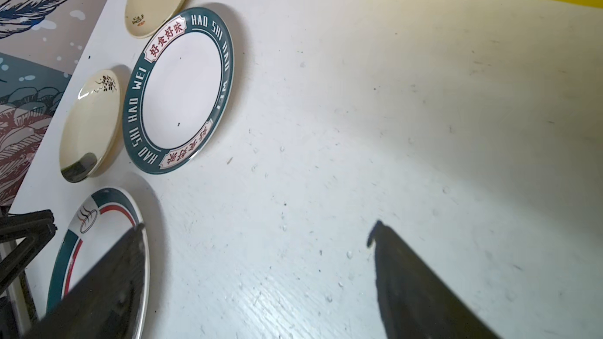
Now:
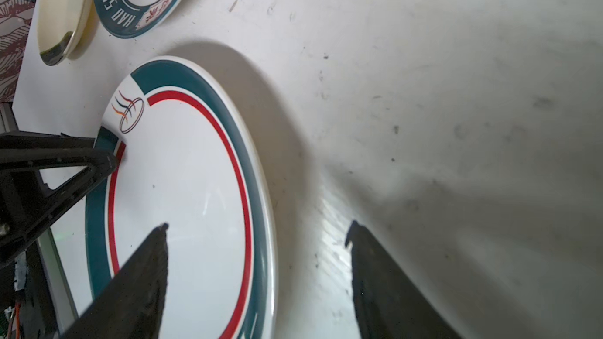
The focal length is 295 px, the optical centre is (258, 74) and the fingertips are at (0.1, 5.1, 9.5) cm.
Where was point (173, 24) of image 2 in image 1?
[187, 166]
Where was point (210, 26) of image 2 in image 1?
[213, 171]
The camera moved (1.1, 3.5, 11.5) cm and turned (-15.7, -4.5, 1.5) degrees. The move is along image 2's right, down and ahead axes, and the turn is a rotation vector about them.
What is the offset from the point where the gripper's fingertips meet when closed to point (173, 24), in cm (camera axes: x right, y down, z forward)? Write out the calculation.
Match in image 1: (187, 166)
Lens distortion: small, but non-square pixels can throw off triangulation
Depth by eye ≈ 20.7 cm
Right of the camera ≈ -5.9 cm
Down from the camera ≈ -3.3 cm
Offset = (right, down, depth) − fingertips = (-5.9, -3.3, 20.7) − (0.1, 5.1, 9.5) = (-6.0, -8.4, 11.2) cm
Between the fingers? no
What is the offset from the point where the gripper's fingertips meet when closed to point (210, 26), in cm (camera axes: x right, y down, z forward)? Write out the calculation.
Match in image 1: (213, 171)
Lens distortion: small, but non-square pixels can throw off triangulation
Depth by eye ≈ 18.0 cm
Right of the camera ≈ -3.0 cm
Down from the camera ≈ -2.7 cm
Offset = (right, down, depth) − fingertips = (-3.0, -2.7, 18.0) − (0.1, 5.1, 9.5) = (-3.1, -7.8, 8.5) cm
Between the fingers? no
